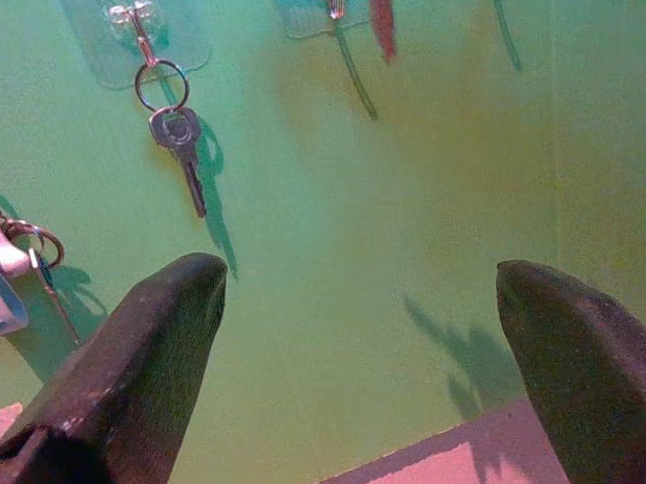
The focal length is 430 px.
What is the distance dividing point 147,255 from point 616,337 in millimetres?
199

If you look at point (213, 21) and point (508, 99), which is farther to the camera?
point (508, 99)

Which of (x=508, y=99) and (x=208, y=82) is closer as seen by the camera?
(x=208, y=82)

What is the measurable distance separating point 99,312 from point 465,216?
0.210 metres

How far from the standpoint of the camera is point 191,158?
0.196 metres

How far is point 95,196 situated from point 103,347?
0.157 m

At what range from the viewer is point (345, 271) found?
0.247 m

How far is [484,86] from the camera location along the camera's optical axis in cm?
22.9

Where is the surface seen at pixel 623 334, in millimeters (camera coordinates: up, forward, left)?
(-14, 65, -47)

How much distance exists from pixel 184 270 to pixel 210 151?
133 mm

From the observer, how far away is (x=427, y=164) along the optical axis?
237mm

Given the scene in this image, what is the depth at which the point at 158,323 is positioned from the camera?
6.8 cm

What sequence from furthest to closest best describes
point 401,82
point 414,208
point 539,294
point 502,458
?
point 502,458 → point 414,208 → point 401,82 → point 539,294

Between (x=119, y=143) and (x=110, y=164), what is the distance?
11 millimetres

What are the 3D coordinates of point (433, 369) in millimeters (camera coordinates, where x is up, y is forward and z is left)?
(-87, 291, -76)

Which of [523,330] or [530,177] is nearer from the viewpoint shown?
[523,330]

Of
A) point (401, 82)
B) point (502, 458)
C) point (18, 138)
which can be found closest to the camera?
point (18, 138)

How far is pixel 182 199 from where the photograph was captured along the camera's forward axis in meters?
0.208

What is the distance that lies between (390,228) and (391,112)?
0.065 m

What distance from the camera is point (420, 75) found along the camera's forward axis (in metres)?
0.218

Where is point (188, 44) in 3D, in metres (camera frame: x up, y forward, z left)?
(0.087, 0.186, 0.059)

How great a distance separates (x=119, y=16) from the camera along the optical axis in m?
0.176

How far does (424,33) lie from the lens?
0.211 m
